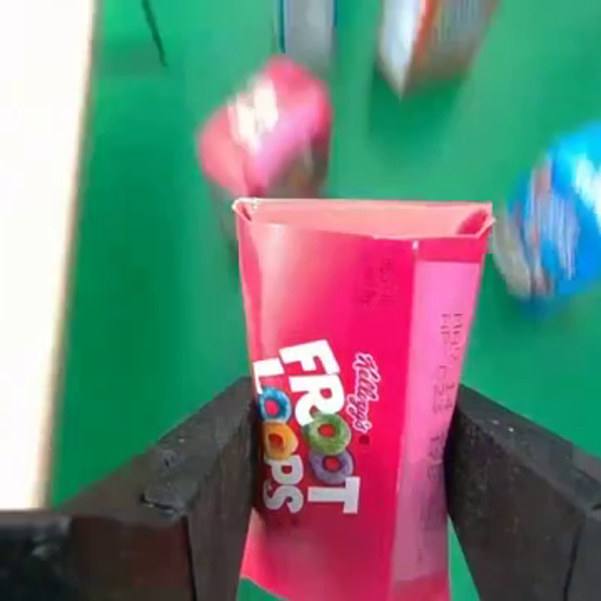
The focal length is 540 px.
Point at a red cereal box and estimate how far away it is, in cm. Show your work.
Position in the image: (264, 136)
Opposite edges: (202, 168), (331, 110)
Size in the image = √((331 − 202)² + (168 − 110)²) = 141 px
True size ≈ 8.1 cm
Depth = focal length × true size / size in the image = 540 × 8.1 / 141 = 31.0 cm
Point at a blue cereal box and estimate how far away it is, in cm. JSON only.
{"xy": [586, 217], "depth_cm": 29.2}
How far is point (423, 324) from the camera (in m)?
0.081
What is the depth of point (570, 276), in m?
0.325
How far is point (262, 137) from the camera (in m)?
0.298
